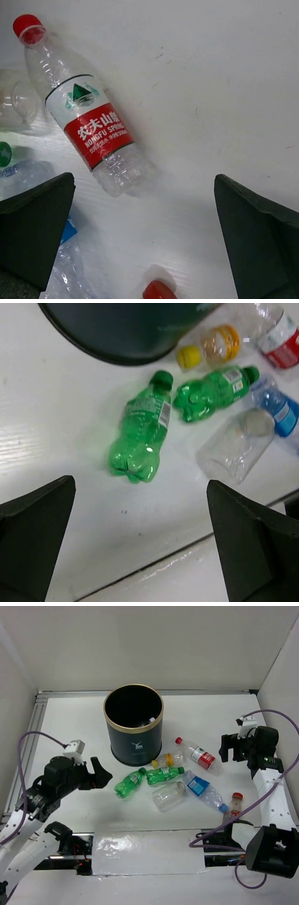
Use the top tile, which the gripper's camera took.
The red-labelled bottle near (88,124) sideways from the fingers: how far (cm)? Number only. Use signs: + is right. Answer: -5.9
How far does the hand need to go straight ahead to be even with the red-labelled bottle near (88,124) (cm)? Number only. Answer: 9.3
